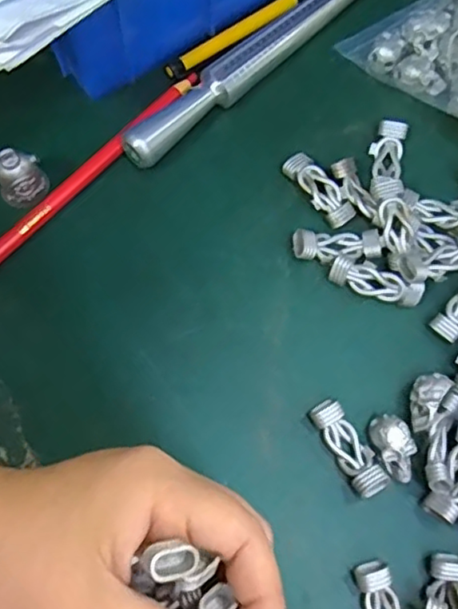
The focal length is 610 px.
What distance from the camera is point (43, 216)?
1.041 ft

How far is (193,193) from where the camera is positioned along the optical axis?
0.33m

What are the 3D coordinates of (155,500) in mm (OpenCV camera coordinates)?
(-23, 62, 196)

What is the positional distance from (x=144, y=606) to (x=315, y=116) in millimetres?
261

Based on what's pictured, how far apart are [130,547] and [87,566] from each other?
0.01 meters

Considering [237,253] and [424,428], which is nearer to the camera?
[424,428]

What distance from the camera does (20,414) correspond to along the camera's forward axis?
0.29 m

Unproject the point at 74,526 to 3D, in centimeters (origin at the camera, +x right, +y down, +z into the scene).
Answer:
(-4.8, 6.9, 19.2)

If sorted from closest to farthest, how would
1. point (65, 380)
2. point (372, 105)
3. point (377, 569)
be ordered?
point (377, 569)
point (65, 380)
point (372, 105)

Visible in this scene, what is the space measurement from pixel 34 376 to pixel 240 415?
0.336 ft

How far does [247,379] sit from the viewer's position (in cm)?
30.5

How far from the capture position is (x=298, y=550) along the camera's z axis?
28.2 centimetres

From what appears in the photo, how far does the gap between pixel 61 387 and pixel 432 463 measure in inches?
6.94

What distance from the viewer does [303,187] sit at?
1.064 ft

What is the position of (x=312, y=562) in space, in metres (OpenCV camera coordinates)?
(0.037, 0.116, 0.281)

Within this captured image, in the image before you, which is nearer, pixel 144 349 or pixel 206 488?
pixel 206 488

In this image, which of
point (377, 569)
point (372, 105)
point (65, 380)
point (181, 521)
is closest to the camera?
point (181, 521)

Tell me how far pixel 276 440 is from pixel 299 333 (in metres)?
0.06

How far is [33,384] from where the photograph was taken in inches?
11.75

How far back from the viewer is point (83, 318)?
1.015 ft

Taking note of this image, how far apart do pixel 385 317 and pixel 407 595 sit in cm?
12.7

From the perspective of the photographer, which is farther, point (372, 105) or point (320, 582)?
point (372, 105)

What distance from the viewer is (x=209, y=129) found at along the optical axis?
33.7 centimetres
